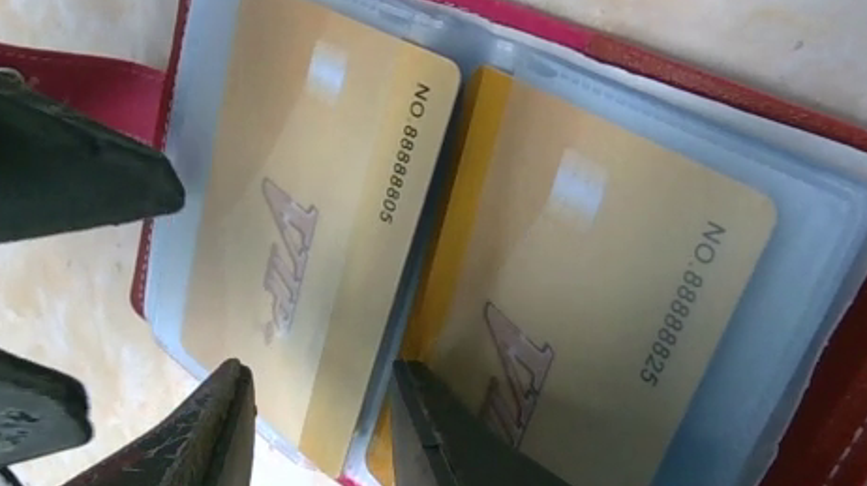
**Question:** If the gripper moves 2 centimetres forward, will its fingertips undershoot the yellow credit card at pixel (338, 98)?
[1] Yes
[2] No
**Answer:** [1]

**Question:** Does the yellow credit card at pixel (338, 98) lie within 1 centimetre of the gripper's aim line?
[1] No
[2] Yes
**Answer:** [1]

